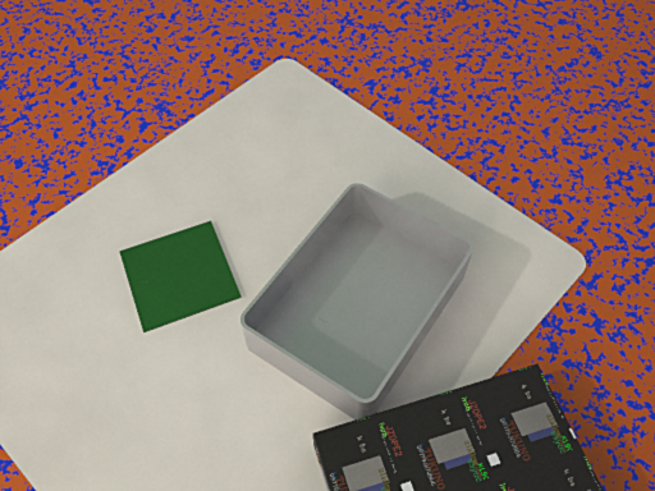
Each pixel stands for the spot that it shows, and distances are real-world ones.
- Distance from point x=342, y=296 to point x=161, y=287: 13.5 cm
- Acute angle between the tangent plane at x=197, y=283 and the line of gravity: 90 deg
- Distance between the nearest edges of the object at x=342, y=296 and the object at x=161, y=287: 2.3 cm
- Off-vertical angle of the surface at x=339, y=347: 90 deg
